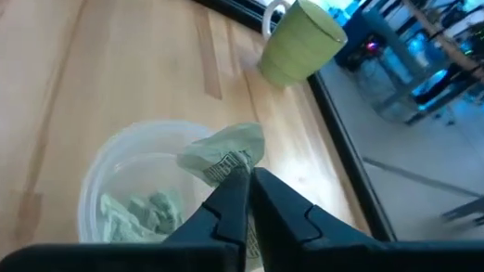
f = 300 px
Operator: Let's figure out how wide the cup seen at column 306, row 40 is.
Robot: 11.6 centimetres
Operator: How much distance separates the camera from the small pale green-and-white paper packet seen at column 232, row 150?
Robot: 12.5 centimetres
